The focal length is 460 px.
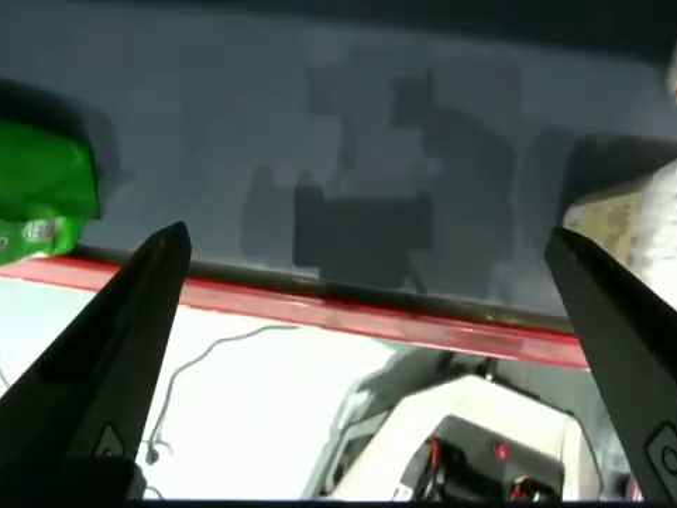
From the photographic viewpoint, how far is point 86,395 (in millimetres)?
76

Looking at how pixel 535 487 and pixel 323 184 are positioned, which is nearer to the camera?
pixel 323 184

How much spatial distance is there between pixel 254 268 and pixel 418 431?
0.734 meters

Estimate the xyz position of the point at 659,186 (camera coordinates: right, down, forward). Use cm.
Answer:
(11.1, -2.3, 16.1)

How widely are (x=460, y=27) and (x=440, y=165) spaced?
73 millimetres

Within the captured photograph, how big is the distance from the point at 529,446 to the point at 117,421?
917mm

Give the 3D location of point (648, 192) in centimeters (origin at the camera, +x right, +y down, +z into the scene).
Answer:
(10.8, -2.1, 16.3)

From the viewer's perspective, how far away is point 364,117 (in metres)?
0.243

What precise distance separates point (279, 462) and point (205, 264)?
93.4cm

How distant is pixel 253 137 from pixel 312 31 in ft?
0.210

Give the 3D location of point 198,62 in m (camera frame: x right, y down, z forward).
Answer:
(-0.074, -0.101, 0.247)

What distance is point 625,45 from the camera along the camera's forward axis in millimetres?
239

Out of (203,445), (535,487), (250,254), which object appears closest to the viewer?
(250,254)

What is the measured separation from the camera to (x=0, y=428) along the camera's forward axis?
2.74 inches

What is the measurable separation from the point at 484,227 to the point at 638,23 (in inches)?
5.12

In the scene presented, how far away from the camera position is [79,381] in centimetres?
7.9

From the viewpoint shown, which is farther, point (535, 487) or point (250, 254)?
point (535, 487)

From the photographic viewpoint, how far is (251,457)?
105.5 cm

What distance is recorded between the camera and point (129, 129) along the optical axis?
9.68 inches

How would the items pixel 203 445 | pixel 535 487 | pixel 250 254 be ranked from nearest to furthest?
pixel 250 254, pixel 535 487, pixel 203 445

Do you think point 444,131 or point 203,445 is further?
point 203,445

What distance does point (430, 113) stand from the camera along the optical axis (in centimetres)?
24.2

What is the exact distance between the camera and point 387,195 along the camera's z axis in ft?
0.788
